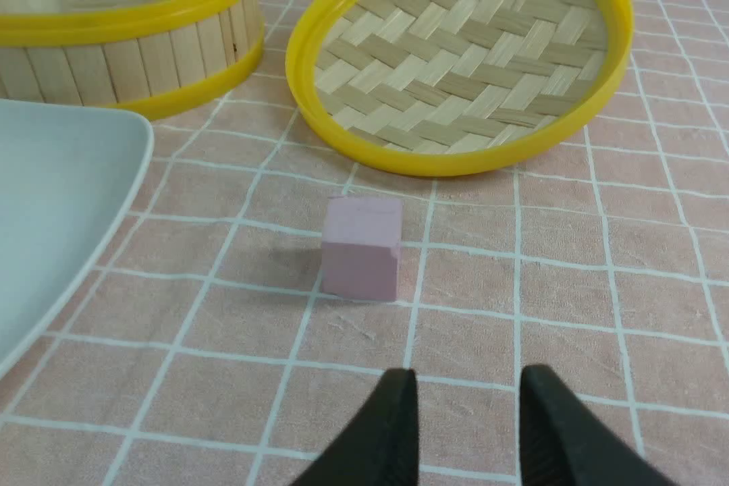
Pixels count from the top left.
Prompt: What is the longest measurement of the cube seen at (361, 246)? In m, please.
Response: 0.048 metres

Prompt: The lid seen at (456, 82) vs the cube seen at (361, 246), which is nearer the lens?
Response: the cube

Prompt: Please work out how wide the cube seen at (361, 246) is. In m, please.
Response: 0.034 metres

